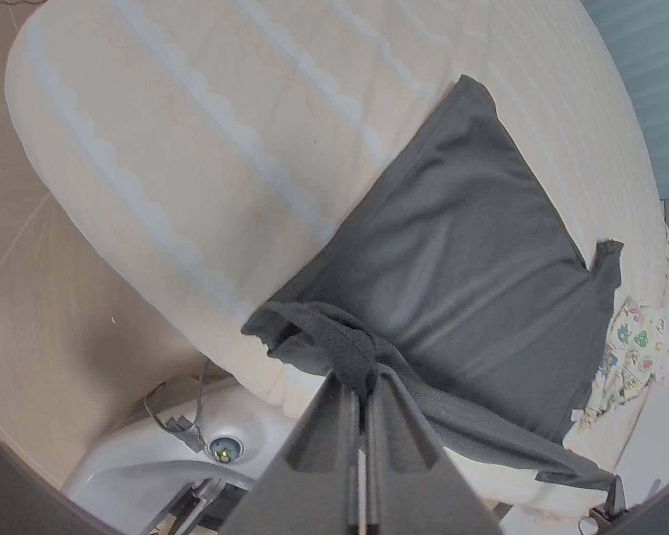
Looking at this photo, what's the depth of the spot at pixel [475, 159]? Use a full sentence.
Answer: Relative to the camera, the spot at pixel [475, 159] sits at a depth of 20.8 centimetres.
For the spot at pixel [292, 242] and the spot at pixel [538, 289], whose distance to the camera is larger? Use a full sentence.
Answer: From the camera's viewpoint, the farther of the spot at pixel [292, 242] and the spot at pixel [538, 289] is the spot at pixel [538, 289].
At what distance from the camera does the spot at pixel [396, 263] appear? Use a full sentence.
Answer: The distance from the camera to the spot at pixel [396, 263] comes out to 18.8 centimetres.
distance from camera to the spot at pixel [288, 98]? Use a full sentence.
Answer: In camera coordinates, the spot at pixel [288, 98] has a depth of 16.5 centimetres.
How much distance lies between the spot at pixel [326, 32] and the spot at pixel [332, 286], point to point? Use a full sentence.
Answer: The straight-line distance between the spot at pixel [326, 32] and the spot at pixel [332, 286] is 20.5 centimetres.
what is distance of the spot at pixel [332, 286] to the camera
Use a full sentence.
Answer: The estimated depth of the spot at pixel [332, 286] from the camera is 17.5 centimetres.
What distance is the spot at pixel [326, 32] from the camera at? Use a full sentence.
Answer: Seen from the camera, the spot at pixel [326, 32] lies at a depth of 16.8 centimetres.
